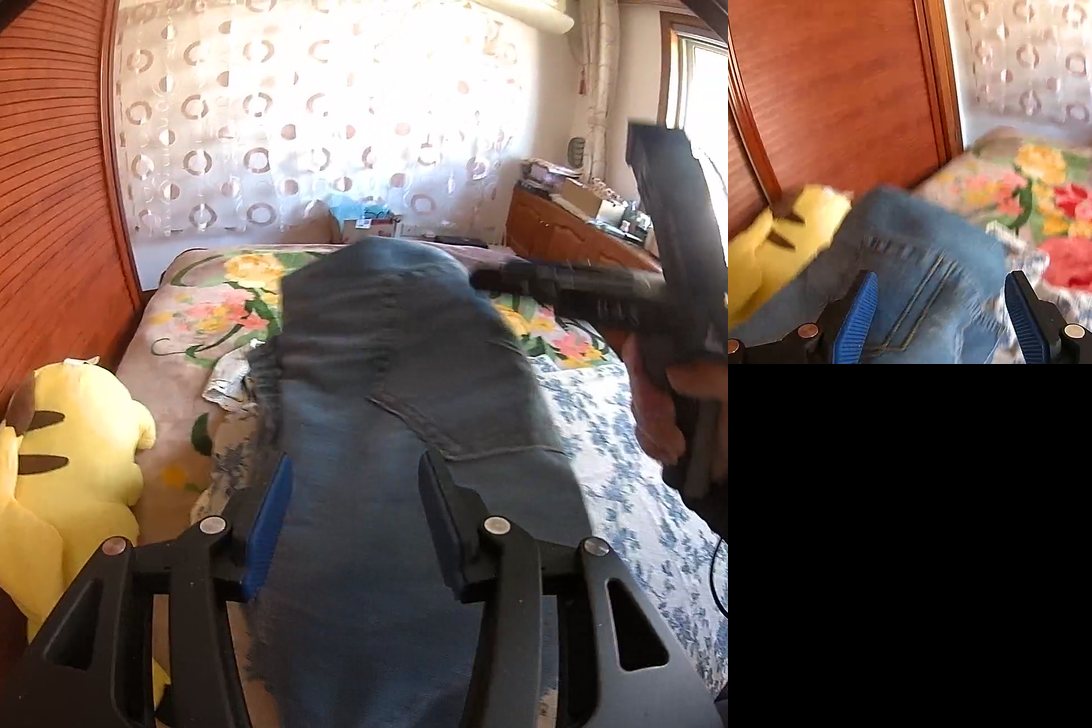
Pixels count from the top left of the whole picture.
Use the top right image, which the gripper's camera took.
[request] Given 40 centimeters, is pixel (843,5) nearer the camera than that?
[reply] No.
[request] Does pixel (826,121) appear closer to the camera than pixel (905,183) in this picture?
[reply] Yes.
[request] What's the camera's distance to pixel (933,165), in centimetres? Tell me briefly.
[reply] It's about 101 centimeters away.
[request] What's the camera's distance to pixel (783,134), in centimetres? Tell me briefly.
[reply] It's about 58 centimeters away.
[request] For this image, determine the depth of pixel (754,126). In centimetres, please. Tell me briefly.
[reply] Looks like 52 centimeters.
